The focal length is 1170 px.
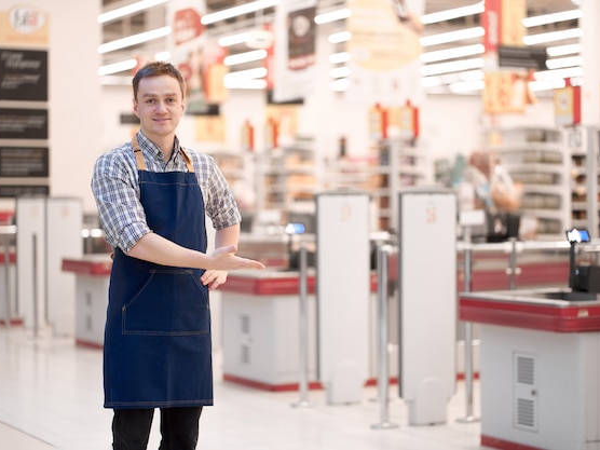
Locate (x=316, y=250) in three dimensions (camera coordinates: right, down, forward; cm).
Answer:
(11, 16, 738)

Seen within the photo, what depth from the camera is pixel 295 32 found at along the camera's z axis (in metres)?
12.3

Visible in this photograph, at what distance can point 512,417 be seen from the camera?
5.73 m

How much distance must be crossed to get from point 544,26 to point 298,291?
1701cm

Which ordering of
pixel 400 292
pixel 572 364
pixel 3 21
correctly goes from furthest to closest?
pixel 3 21, pixel 400 292, pixel 572 364

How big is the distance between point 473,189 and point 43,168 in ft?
17.0

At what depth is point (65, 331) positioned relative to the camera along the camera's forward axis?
11.6 meters

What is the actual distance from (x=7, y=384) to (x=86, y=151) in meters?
6.01

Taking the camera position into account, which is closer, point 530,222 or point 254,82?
point 530,222

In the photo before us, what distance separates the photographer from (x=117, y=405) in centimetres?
322

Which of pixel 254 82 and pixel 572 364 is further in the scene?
pixel 254 82

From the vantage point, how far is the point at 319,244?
739cm

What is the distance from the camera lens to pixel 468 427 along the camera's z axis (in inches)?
262

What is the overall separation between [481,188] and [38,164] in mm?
5209

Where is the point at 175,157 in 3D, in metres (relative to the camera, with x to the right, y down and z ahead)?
(-0.35, -0.19, 3.26)

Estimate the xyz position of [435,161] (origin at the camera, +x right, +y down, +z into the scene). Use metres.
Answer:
(2.88, -1.35, 24.82)

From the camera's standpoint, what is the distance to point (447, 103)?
102ft

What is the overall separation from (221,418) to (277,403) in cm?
70

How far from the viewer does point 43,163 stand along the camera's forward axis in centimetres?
1367

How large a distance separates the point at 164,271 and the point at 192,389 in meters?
0.35

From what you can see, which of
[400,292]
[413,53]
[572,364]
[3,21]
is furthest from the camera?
[3,21]

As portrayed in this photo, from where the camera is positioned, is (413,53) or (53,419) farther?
(413,53)

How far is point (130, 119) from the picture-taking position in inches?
945
